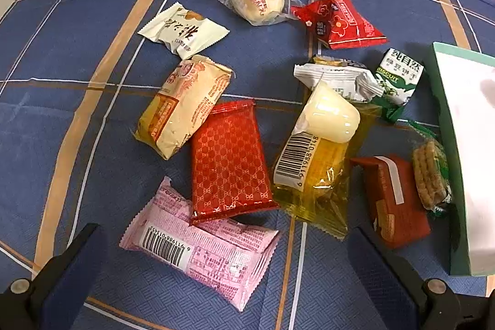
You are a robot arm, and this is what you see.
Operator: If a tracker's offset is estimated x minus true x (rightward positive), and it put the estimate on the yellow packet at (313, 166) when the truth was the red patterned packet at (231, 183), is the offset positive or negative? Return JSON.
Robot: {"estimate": "positive"}
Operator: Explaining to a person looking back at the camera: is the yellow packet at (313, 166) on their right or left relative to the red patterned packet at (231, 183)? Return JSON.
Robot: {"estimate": "left"}
